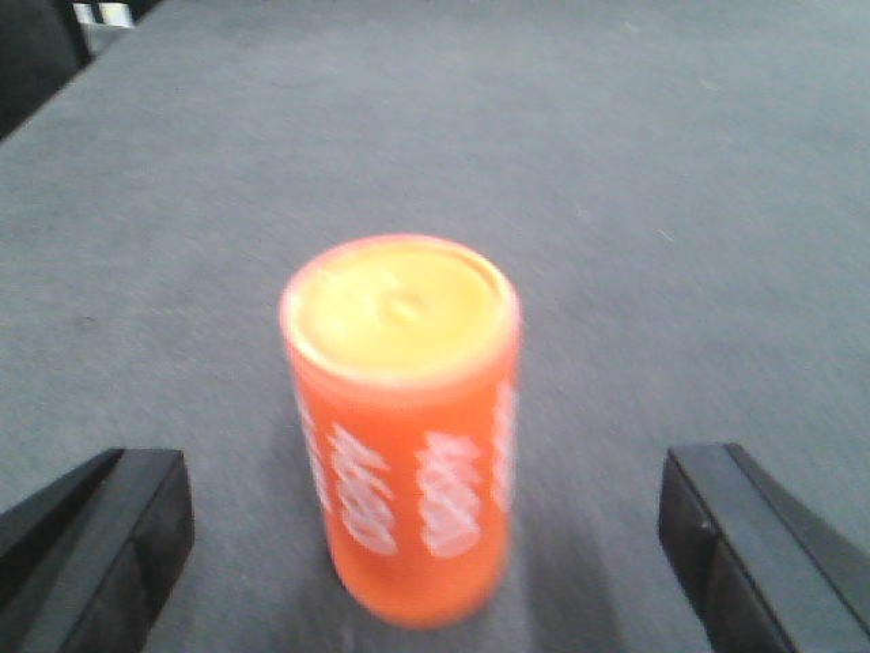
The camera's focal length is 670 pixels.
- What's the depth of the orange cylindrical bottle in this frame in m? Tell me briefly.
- The orange cylindrical bottle sits about 0.117 m away.
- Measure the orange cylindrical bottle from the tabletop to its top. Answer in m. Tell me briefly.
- I'd say 0.080 m.
